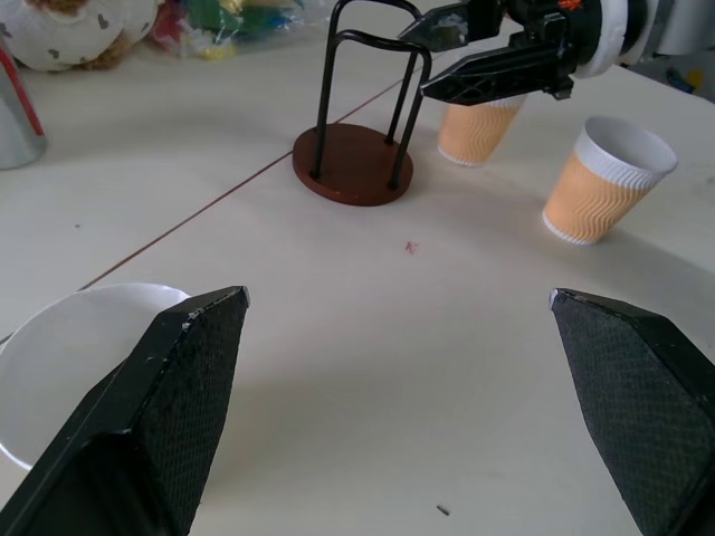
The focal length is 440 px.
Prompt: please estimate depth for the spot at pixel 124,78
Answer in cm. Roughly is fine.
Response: around 38 cm

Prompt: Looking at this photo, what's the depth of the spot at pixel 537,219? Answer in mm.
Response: around 363 mm

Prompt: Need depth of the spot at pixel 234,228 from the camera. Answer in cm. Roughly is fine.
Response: around 30 cm

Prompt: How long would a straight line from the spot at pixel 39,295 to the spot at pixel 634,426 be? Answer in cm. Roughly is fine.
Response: around 27 cm

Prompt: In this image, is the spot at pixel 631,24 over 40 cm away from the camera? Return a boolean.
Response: false

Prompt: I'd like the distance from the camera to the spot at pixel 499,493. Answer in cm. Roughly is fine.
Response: around 21 cm

